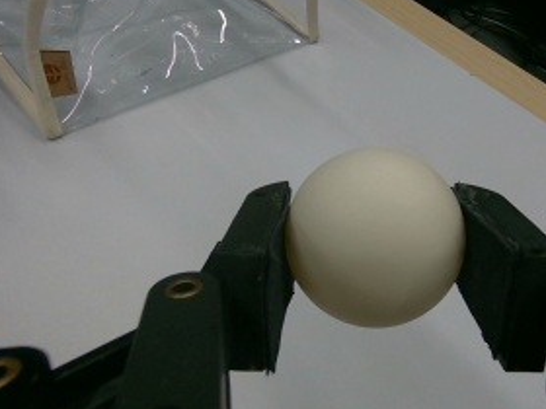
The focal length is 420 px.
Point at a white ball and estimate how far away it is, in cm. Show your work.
Location: (375, 236)
Edges: (287, 220), (461, 255)
Apparent size = √((461 − 287)² + (255 − 220)²) = 177 px
Physical size ≈ 3.8 cm
Distance = focal length × physical size / apparent size = 420 × 3.8 / 177 = 9.0 cm
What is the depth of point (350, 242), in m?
0.08
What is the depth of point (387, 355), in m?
0.24
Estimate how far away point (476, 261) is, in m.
0.09
